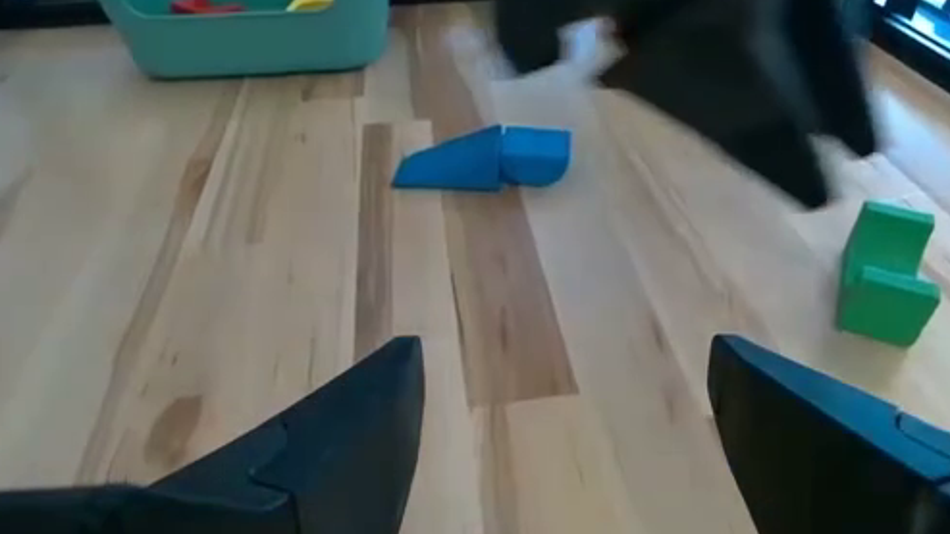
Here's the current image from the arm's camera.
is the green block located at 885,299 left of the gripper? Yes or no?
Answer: No
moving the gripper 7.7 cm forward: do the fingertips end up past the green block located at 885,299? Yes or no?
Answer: No
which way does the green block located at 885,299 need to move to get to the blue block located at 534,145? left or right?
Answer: left
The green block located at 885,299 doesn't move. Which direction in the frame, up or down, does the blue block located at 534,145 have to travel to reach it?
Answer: down
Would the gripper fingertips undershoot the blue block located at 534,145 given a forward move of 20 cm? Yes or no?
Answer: Yes
